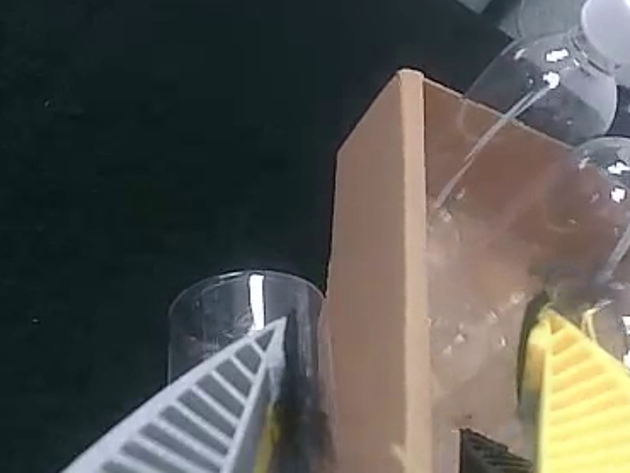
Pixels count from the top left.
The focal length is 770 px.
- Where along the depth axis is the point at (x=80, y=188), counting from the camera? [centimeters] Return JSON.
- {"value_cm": 23.7}
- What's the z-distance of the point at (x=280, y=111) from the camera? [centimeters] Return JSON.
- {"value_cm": 29.8}
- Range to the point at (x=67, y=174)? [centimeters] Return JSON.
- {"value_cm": 23.7}
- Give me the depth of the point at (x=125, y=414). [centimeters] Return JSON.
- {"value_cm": 20.7}
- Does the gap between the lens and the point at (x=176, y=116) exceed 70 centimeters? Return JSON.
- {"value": false}
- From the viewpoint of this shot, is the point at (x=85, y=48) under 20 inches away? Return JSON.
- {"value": true}
